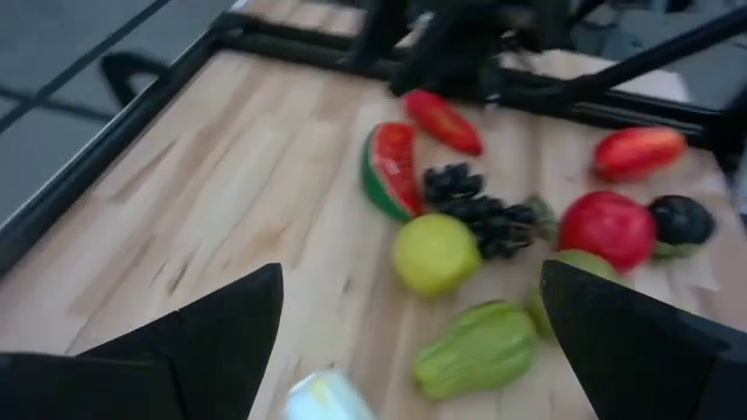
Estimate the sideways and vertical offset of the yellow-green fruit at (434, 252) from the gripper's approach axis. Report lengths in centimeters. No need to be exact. 4 centimeters to the right, 8 centimeters down
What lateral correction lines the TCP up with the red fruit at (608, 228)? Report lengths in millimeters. 201 millimeters to the right
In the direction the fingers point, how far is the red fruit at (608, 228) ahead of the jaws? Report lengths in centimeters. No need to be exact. 22 centimeters
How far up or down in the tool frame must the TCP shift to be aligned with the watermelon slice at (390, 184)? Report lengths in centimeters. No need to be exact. 5 centimeters down
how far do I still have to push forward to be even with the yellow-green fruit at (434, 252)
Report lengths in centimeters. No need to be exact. 19 centimeters
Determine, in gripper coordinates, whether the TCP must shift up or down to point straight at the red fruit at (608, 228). down
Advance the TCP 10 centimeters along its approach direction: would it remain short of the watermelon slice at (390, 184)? yes
